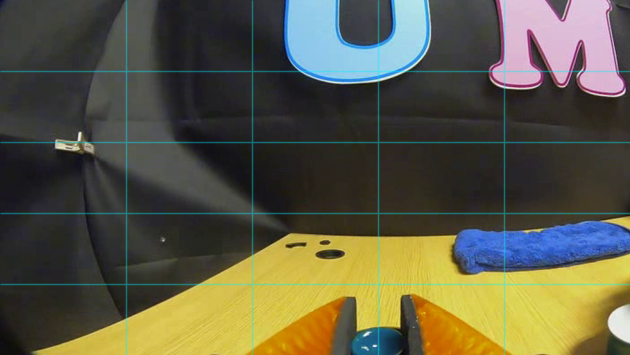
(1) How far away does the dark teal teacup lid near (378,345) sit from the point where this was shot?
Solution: 0.100m
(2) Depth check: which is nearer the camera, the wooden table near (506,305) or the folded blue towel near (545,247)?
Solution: the wooden table
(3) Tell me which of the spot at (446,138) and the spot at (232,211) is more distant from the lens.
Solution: the spot at (232,211)
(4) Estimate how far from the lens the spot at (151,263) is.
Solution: 0.524m
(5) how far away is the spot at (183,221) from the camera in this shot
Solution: 0.583m
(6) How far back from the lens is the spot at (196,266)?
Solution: 0.594m
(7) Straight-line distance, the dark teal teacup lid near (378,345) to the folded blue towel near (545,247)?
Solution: 0.434m
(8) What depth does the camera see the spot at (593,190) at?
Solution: 0.427m
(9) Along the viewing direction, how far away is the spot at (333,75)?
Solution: 0.519m
